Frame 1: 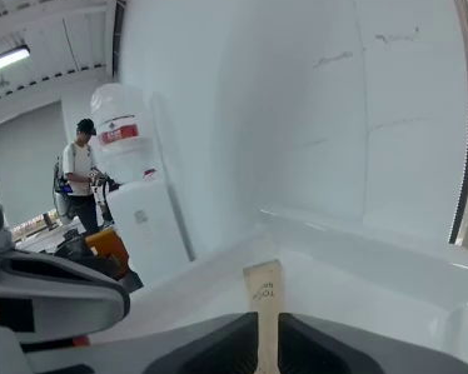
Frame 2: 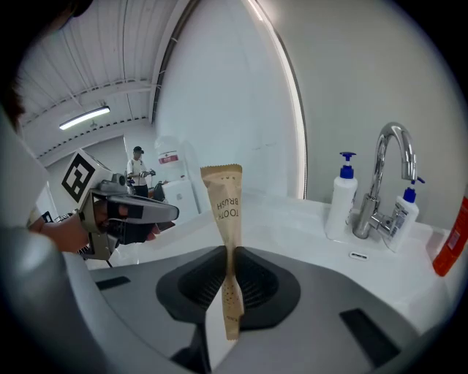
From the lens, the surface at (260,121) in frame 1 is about 0.30 m away.
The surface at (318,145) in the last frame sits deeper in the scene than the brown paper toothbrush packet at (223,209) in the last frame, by 0.24 m.
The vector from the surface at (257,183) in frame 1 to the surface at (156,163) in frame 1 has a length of 0.74 m.
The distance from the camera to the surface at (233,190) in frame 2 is 0.12 m.
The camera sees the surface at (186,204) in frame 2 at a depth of 1.12 m.
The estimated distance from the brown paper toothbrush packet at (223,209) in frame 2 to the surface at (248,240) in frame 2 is 0.21 m.
